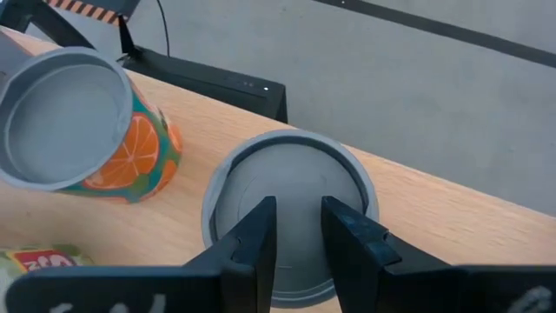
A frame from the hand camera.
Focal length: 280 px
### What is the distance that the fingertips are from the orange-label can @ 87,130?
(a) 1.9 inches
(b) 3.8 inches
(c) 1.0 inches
(b)

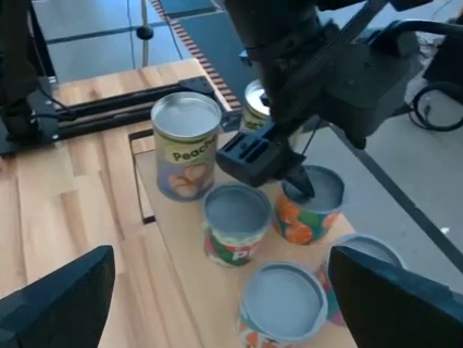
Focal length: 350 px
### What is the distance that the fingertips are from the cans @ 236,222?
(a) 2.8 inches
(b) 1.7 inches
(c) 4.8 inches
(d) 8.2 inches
(d)

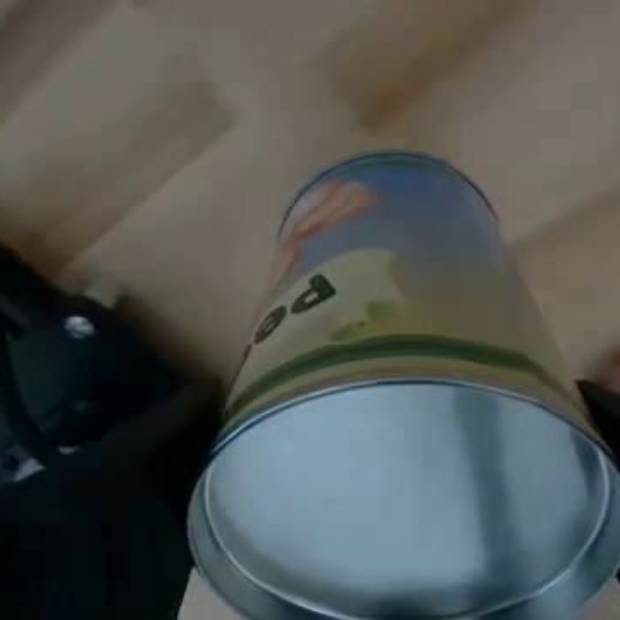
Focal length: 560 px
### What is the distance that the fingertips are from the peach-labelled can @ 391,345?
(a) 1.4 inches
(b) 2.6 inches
(a)

